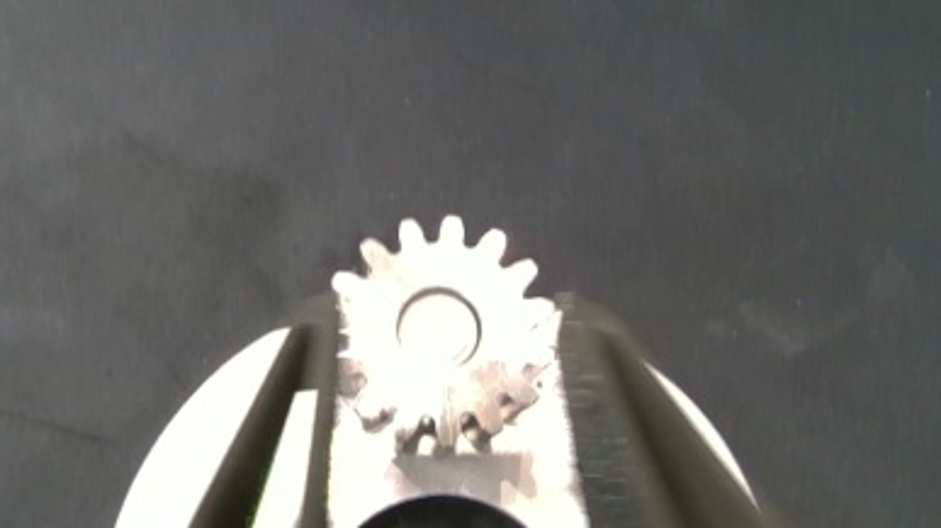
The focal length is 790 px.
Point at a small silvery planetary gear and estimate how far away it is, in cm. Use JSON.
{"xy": [448, 339], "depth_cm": 12.6}
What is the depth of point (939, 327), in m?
0.183
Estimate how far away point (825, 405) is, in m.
0.178
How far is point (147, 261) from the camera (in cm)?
18.4
